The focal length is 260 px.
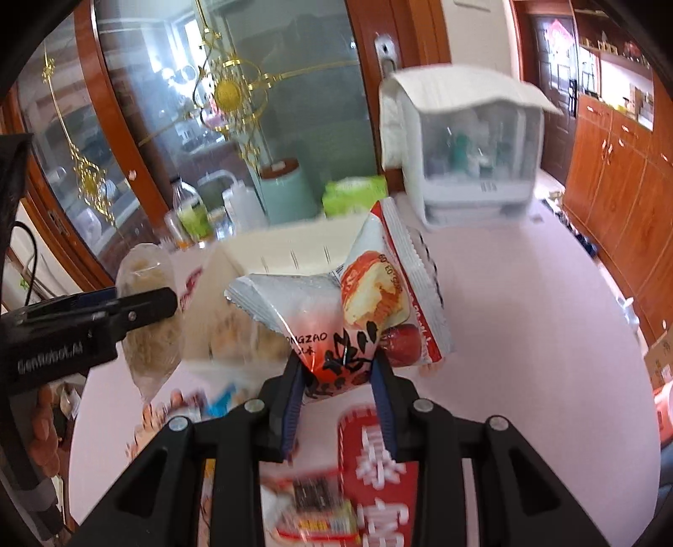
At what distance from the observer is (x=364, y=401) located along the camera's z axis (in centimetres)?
28.0

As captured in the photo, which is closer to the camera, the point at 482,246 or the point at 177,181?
the point at 482,246

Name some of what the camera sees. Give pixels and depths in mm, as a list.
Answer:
- red-and-white packet (337, 320): 109 mm

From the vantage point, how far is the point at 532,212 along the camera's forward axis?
44.0 centimetres

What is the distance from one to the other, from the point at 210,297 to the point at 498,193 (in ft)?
1.656

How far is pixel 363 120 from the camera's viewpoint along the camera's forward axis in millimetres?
474

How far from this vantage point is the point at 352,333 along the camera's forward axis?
0.106 metres

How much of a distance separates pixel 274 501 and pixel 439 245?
17.85 inches

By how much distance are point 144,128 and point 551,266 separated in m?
0.957

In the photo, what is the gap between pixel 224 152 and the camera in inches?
20.16

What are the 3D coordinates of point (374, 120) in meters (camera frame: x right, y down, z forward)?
(0.079, -0.360, 0.457)

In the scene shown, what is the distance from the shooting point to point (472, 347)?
0.960ft

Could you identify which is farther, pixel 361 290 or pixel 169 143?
pixel 169 143

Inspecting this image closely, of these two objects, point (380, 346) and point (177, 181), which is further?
point (177, 181)

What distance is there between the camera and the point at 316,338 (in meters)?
0.106

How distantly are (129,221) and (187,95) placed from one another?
4.054ft

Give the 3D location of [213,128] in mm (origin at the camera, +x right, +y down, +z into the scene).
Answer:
(-285, -372, 458)

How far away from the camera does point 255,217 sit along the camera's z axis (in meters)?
0.539
